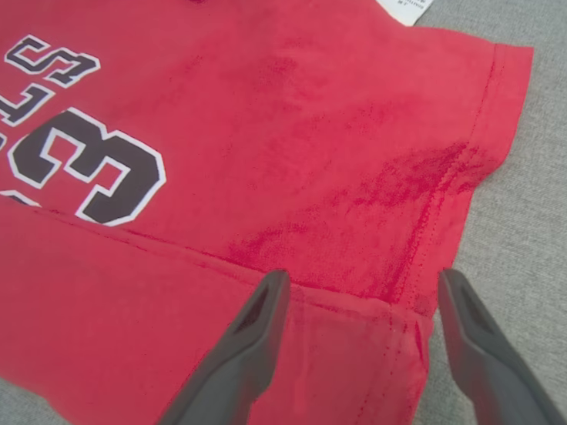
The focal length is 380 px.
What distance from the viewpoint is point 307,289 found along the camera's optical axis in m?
0.140

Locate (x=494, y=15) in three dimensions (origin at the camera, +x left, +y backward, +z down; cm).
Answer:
(-11.2, -19.4, -10.6)

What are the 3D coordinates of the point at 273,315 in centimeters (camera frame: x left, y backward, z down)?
(0.3, -9.1, 2.4)

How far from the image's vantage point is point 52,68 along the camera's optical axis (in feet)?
0.759

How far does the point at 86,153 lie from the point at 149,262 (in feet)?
0.238

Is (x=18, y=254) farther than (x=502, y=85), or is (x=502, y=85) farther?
(x=18, y=254)

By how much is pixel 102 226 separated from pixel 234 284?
7.1 cm

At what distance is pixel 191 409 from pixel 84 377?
0.356 ft

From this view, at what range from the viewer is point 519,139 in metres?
0.158

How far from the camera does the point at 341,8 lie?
7.12 inches

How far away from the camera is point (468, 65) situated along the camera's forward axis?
0.545 ft

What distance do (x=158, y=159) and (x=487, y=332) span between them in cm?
16.0

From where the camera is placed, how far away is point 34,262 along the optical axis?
6.97 inches

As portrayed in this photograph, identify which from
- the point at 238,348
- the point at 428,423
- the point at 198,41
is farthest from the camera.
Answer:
the point at 198,41

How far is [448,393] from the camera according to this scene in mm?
126

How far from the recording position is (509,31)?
187 mm

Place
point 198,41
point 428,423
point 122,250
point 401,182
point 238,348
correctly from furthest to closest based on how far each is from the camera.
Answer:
point 198,41, point 122,250, point 401,182, point 428,423, point 238,348

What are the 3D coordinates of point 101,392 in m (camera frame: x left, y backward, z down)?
(0.067, -0.149, 0.067)

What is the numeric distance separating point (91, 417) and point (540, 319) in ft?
0.569

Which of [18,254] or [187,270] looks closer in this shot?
[187,270]

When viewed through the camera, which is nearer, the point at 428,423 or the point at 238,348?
the point at 238,348

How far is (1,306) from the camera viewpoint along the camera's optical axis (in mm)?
175

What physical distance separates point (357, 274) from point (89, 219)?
12.1cm
